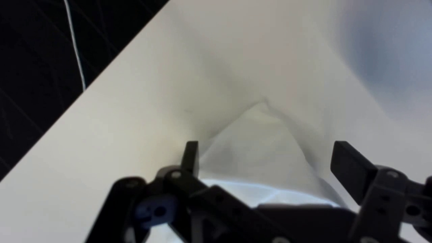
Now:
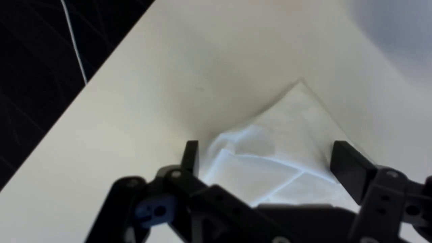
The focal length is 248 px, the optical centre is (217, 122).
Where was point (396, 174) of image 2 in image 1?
on the gripper
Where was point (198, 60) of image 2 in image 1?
[190, 82]
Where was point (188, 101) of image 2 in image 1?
[177, 121]
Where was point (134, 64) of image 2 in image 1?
[126, 82]
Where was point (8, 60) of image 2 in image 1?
[6, 54]
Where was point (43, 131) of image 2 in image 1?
[37, 127]
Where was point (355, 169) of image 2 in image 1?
on the gripper
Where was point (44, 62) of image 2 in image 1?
[42, 58]
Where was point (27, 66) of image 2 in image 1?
[25, 61]
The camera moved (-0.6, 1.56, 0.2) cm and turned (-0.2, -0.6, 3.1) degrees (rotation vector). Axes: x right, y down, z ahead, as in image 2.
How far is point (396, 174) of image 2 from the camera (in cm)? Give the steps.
Same point in image 1: it moves with the camera, so can't triangulate
Depth: about 11.4 cm
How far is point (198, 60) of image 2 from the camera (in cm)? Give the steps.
Same point in image 1: (190, 82)
Lens distortion: small
With the camera's turn undone = (190, 82) rotated by (0.2, 0.6, -3.1) degrees = (190, 83)
Shift in y = 83 - 60 = 23 px
Pixels from centre = 83 - 122 = -39 px
Depth = (focal length * move down - pixels from centre * move ahead) / shift = (248 * 1.56 - (-39) * 0.2) / 23 = (386.88 - (-7.8)) / 23 = 394.68 / 23 = 17.2 cm
